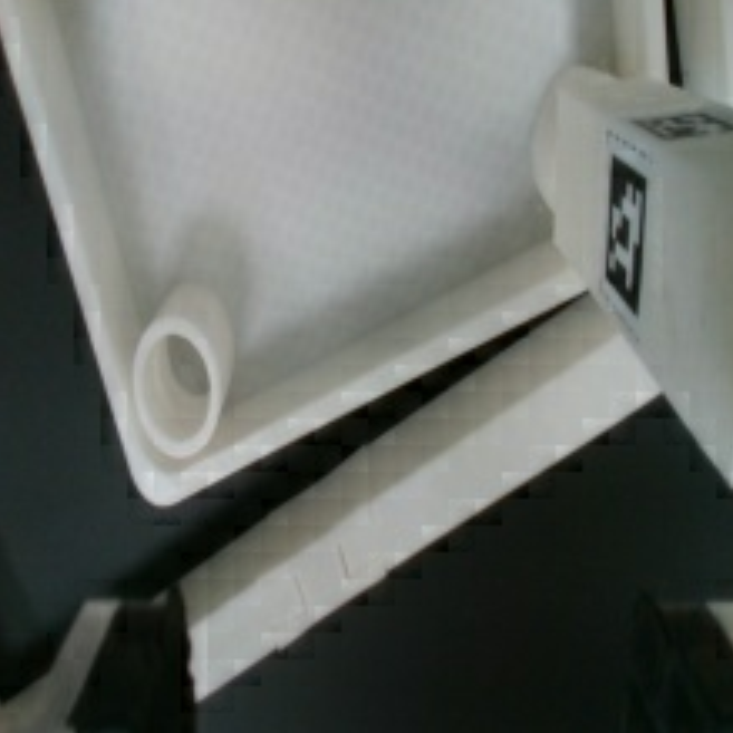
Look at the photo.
Depth-wise, of point x=674, y=125 and point x=75, y=537, the nearer is point x=674, y=125.
Looking through the camera, point x=460, y=470 is about 0.214 m away.
Along the camera's viewing axis, point x=292, y=430 is 0.208 m out.
Measured from the camera, point x=78, y=276 is 0.195 m away.
Point x=292, y=430 and point x=396, y=527 sit about 0.049 m from each other.
In camera coordinates, point x=396, y=527 has a depth of 0.218 m.
The straight-line distance between point x=75, y=537 and point x=674, y=125 is 0.254 m.
